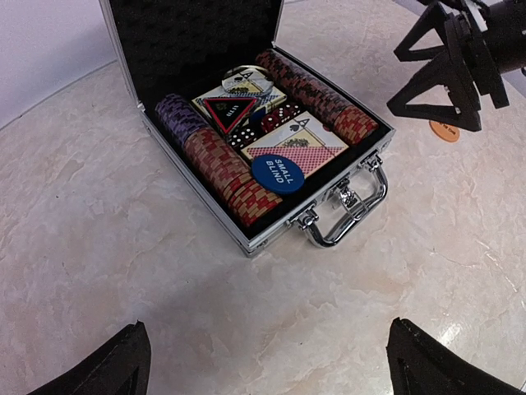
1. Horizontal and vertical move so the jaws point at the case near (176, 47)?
The horizontal and vertical correction to target the case near (176, 47) is 9.3 centimeters left and 11.2 centimeters up.
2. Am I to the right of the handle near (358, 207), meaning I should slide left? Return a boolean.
False
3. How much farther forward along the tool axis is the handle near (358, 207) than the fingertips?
The forward offset of the handle near (358, 207) from the gripper's fingertips along the gripper's pointing direction is 16.9 centimeters.
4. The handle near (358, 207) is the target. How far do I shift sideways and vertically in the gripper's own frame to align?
To center the handle near (358, 207) on the tool axis, the gripper moves 8.8 centimeters right and 3.6 centimeters down.
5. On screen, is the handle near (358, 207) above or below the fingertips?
In the shot, the handle near (358, 207) is above the fingertips.
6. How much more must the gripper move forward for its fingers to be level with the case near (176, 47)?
Moving straight along its axis, the tool tip reaches the level of the case near (176, 47) after 25.3 centimeters.
